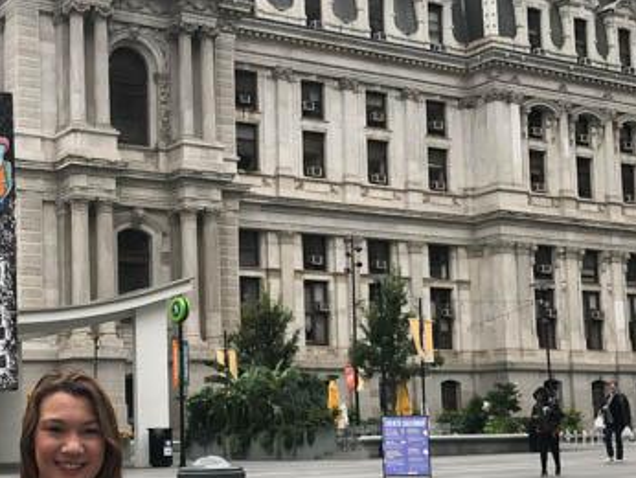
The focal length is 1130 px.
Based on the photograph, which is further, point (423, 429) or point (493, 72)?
point (493, 72)

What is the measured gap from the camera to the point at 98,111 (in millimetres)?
46766

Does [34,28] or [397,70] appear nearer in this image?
[34,28]

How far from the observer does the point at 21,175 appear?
45523mm

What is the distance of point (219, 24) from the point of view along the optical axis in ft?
172

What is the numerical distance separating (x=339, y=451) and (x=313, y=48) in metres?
26.1

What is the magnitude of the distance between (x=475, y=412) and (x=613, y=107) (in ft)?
81.1

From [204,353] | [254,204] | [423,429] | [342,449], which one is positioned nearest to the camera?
[423,429]

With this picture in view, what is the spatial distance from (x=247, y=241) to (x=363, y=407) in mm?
10256

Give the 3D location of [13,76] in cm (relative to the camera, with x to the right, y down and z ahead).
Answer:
(-1235, -666, 4546)

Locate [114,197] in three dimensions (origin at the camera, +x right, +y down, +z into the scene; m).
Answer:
(-8.39, -1.74, 46.40)

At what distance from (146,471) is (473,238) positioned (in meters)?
36.6

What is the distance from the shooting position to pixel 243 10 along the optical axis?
53.8m

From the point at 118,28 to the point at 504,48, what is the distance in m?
24.3

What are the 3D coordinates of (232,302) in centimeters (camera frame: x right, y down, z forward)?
(-378, 280, 5005)

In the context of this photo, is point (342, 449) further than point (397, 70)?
No

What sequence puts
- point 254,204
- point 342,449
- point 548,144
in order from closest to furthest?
1. point 342,449
2. point 254,204
3. point 548,144

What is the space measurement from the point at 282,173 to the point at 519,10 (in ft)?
61.9

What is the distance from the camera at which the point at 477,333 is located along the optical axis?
6304 centimetres

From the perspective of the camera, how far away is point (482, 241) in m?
63.8

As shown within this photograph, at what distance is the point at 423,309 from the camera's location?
61.5m

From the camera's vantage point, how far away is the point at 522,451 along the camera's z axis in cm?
4237

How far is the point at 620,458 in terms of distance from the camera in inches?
1220
